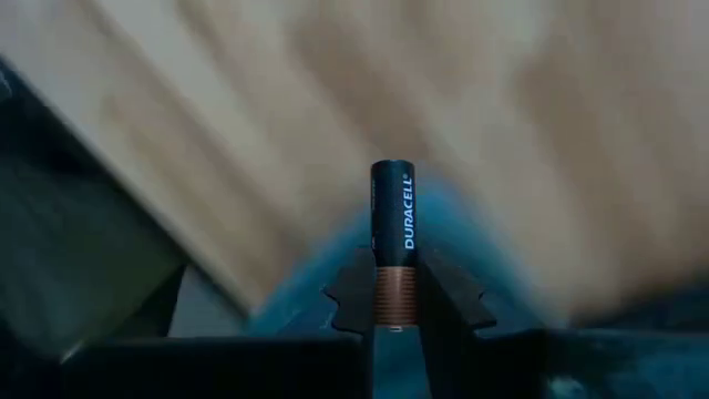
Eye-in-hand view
| camera-to-spot at pixel (374, 121) distance (cm) | 24.2 |
| spatial distance the spot at pixel (625, 126) to the spot at pixel (434, 125) (cm) | 11.6 |
| sensor-to-spot at pixel (434, 125) distance (cm) | 23.7 |
| camera depth of the spot at pixel (126, 42) (cm) | 24.4 |
